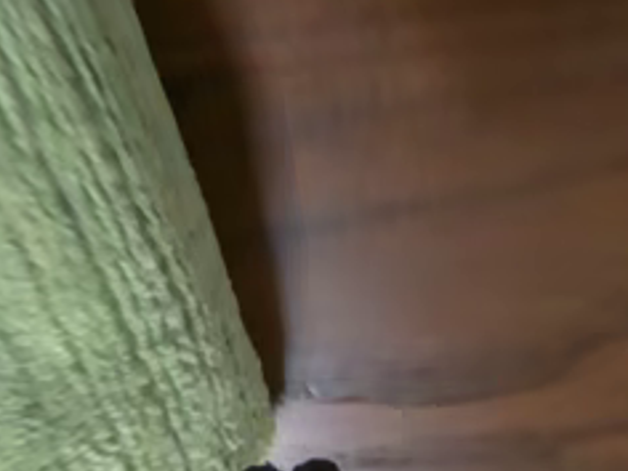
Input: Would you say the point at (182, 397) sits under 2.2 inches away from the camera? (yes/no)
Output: No
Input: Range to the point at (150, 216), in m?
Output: Close to 0.115 metres.
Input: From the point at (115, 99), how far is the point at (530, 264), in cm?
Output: approx 8.0 centimetres
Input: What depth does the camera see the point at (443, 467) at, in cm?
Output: I'd say 16.9 centimetres.
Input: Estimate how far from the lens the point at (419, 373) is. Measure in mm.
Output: Close to 162 millimetres.
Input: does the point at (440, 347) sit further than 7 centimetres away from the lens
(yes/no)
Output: Yes
